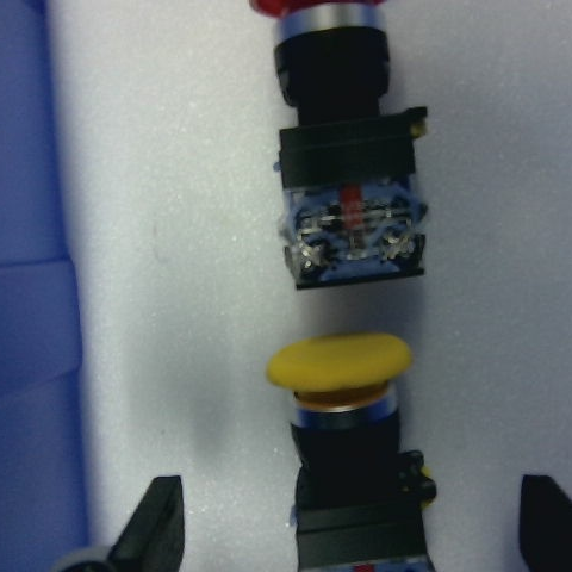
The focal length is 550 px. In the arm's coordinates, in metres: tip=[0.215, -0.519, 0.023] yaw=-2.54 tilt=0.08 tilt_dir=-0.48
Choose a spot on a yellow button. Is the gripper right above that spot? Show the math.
Yellow button: pixel (341, 362)
Where the gripper would land: (357, 486)
Offset right in the image ≈ -0.004 m
Offset up in the image ≈ 0.039 m
Image right, in the arm's axes = (cos(yaw), sin(yaw)) = (cos(-2.54), sin(-2.54)) = (-0.824, -0.566)
Image up, in the arm's axes = (-sin(yaw), cos(yaw)) = (0.566, -0.824)
Move = offset right * image right + offset up * image up = -0.004 * (-0.824, -0.566) + 0.039 * (0.566, -0.824) = (0.025, -0.030) m
New position = tip + move = (0.215, -0.519) + (0.025, -0.030) = (0.240, -0.549) m
Length of the move = sqrt(0.025^2 + (-0.030)^2) = 0.039 m
Lined up (within 0.02 m)? 0.039 >= 0.02, so no
